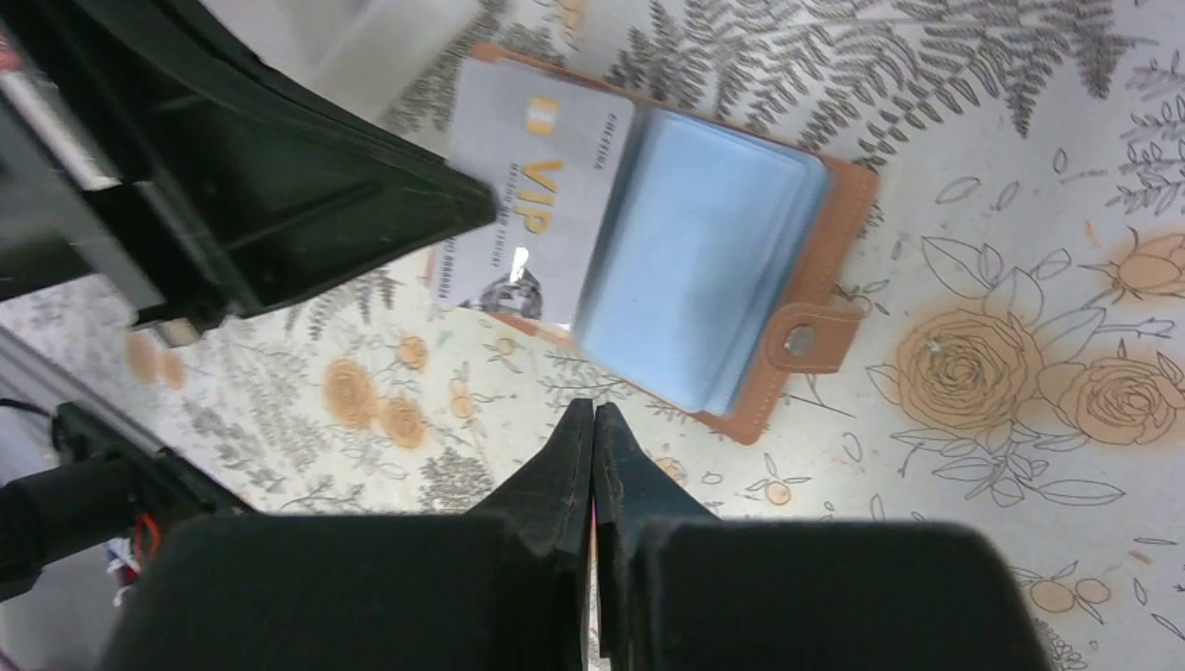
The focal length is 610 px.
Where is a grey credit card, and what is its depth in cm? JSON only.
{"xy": [541, 129], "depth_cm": 18.9}
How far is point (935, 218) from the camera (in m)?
0.190
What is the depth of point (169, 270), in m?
0.171
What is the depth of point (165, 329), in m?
0.168
